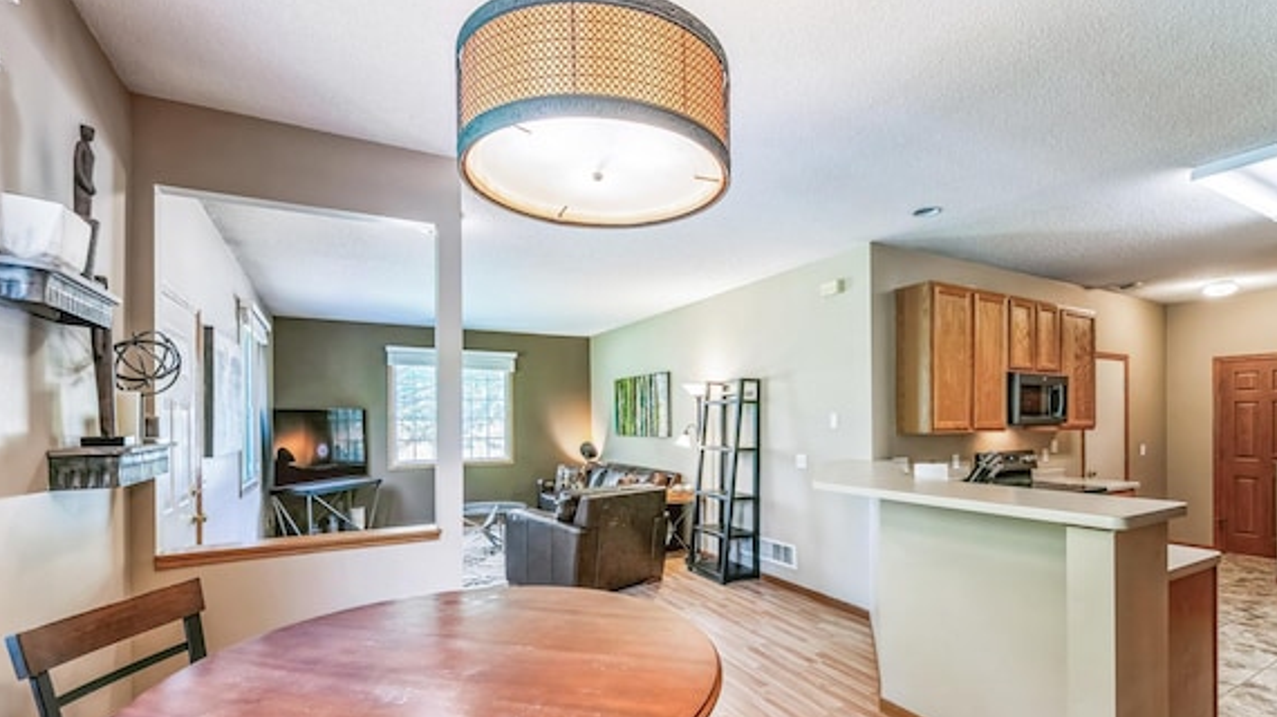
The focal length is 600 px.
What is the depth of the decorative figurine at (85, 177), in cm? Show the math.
Edges: (84, 123), (84, 218)
Physical size ~ 28.0 cm
Apparent size = 218 - 123 = 95 px
Depth = focal length * physical size / apparent size = 600 * 28.0 / 95 = 176.8 cm
